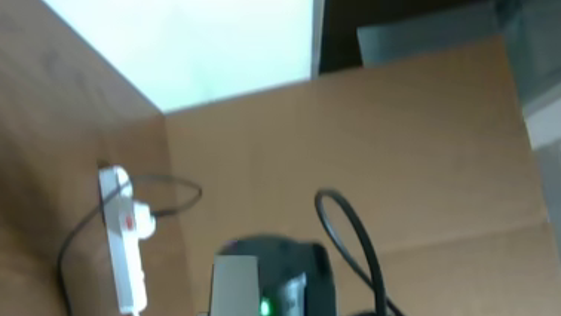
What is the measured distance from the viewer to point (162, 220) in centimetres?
96.5

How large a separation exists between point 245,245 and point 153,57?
63.6cm

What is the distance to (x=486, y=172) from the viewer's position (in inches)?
40.79

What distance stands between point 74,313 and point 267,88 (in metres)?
0.713

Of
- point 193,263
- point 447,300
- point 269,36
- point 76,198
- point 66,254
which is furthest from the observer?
point 193,263

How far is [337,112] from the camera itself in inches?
42.95

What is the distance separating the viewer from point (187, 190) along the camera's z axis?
1105 millimetres

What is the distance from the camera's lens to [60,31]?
64.6 centimetres

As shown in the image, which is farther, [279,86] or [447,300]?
[279,86]

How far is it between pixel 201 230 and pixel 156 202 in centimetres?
17.8

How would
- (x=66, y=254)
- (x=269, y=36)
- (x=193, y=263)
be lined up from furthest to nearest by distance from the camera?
(x=193, y=263)
(x=269, y=36)
(x=66, y=254)

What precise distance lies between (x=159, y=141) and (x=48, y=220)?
0.569 metres

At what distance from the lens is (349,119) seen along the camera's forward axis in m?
1.085

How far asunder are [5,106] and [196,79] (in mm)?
542

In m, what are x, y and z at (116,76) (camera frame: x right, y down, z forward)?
(-0.297, -0.147, 0.863)

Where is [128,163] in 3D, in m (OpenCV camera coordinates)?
(-0.267, 0.010, 0.827)

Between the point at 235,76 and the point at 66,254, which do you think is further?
the point at 235,76

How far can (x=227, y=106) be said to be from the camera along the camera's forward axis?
112.2cm

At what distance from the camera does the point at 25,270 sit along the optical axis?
17.48 inches

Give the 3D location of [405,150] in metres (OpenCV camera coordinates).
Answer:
(0.265, -0.014, 1.061)

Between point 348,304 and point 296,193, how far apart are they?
26.4 cm

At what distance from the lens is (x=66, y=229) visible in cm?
54.4

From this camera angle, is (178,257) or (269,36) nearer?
(269,36)
